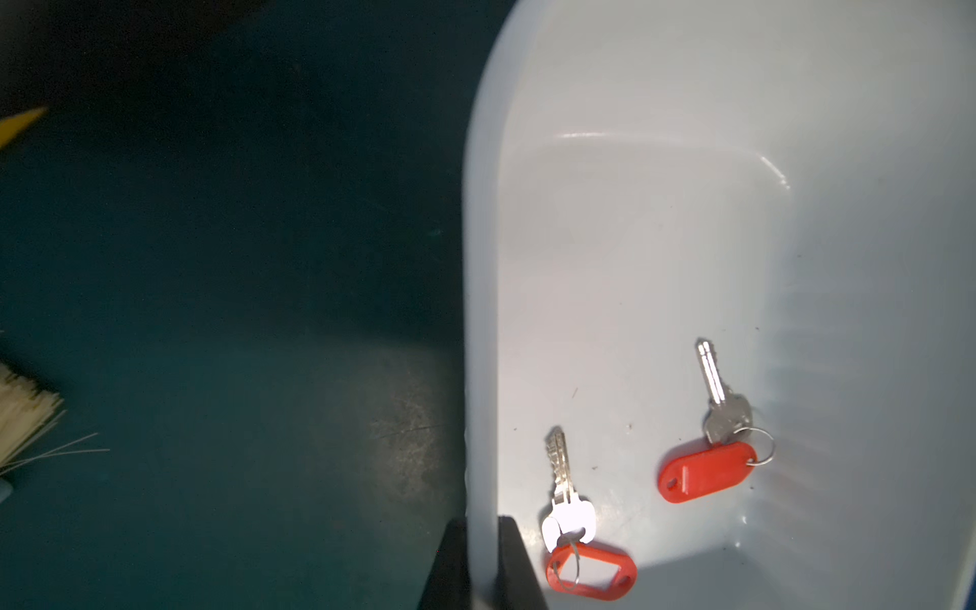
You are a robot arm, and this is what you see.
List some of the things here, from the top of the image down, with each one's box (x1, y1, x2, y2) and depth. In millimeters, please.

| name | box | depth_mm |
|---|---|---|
| silver key | [696, 339, 752, 445] | 155 |
| silver key | [541, 426, 596, 552] | 156 |
| red key tag | [658, 442, 757, 503] | 157 |
| red key tag | [546, 543, 637, 601] | 168 |

